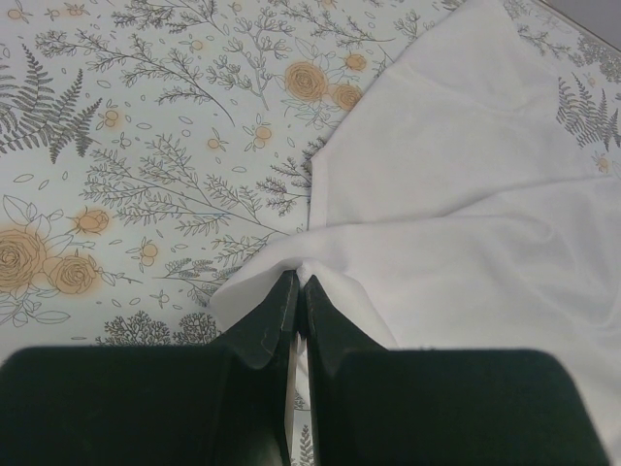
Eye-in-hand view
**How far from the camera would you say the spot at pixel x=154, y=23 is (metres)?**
Its depth is about 0.313 m.

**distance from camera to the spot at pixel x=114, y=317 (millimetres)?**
I'd say 262 mm.

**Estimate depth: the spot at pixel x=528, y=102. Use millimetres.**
397 mm from the camera.

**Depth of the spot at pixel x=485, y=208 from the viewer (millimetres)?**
That's 356 mm.

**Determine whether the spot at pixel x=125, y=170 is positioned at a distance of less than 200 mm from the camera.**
no

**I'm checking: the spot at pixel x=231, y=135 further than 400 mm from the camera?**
no

